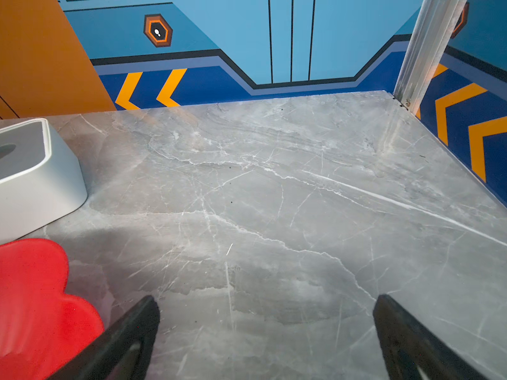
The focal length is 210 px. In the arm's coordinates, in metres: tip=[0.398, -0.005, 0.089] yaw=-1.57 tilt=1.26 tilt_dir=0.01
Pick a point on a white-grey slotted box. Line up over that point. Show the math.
White-grey slotted box: pixel (28, 182)
Going straight down, the gripper lands at: (272, 347)
Offset right in the picture ≈ -0.230 m
Offset up in the picture ≈ 0.116 m
Picture right, in the arm's axes = (cos(yaw), sin(yaw)) = (cos(-1.57), sin(-1.57)) = (0.001, -1.000)
Picture up, in the arm's axes = (-sin(yaw), cos(yaw)) = (1.000, 0.001)
Move = offset right * picture right + offset up * picture up = -0.230 * (0.001, -1.000) + 0.116 * (1.000, 0.001) = (0.116, 0.230) m
New position = tip + move = (0.398, -0.005) + (0.116, 0.230) = (0.514, 0.225) m
Distance to move = sqrt(0.116^2 + 0.230^2) = 0.258 m
Already lined up (within 0.02 m)? 0.258 >= 0.02, so no
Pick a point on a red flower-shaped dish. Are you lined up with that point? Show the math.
Red flower-shaped dish: pixel (34, 326)
Going straight down, the gripper lands at: (272, 347)
Offset right in the picture ≈ -0.172 m
Offset up in the picture ≈ 0.012 m
Picture right, in the arm's axes = (cos(yaw), sin(yaw)) = (cos(-1.57), sin(-1.57)) = (0.001, -1.000)
Picture up, in the arm's axes = (-sin(yaw), cos(yaw)) = (1.000, 0.001)
Move = offset right * picture right + offset up * picture up = -0.172 * (0.001, -1.000) + 0.012 * (1.000, 0.001) = (0.012, 0.172) m
New position = tip + move = (0.398, -0.005) + (0.012, 0.172) = (0.410, 0.167) m
Distance to move = sqrt(0.012^2 + 0.172^2) = 0.172 m
Lined up (within 0.02 m)? 0.172 >= 0.02, so no
